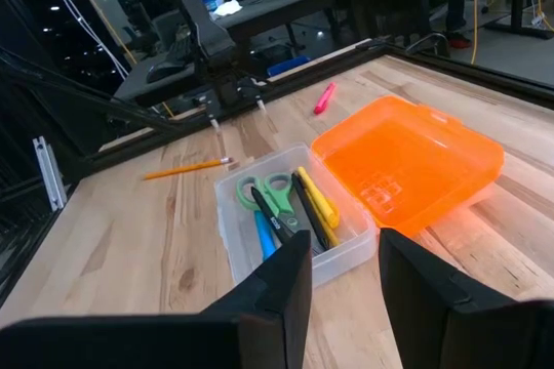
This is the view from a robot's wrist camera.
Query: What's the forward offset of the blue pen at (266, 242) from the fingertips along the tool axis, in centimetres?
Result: Approx. 20 centimetres
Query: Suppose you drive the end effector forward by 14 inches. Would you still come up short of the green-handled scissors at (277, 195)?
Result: No
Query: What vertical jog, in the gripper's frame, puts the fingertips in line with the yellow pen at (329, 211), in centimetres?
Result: 9 centimetres down
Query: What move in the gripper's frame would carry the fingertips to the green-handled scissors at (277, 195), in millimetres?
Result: 52 millimetres left, 97 millimetres down and 271 millimetres forward
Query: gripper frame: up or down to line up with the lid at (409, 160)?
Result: Down
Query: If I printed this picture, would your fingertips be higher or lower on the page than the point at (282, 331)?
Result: Higher
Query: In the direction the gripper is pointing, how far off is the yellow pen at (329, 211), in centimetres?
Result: Approx. 22 centimetres
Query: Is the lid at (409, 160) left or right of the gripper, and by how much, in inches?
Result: 4 inches right
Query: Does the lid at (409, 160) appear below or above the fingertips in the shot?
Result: Above
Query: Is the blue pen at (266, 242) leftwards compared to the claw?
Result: Yes
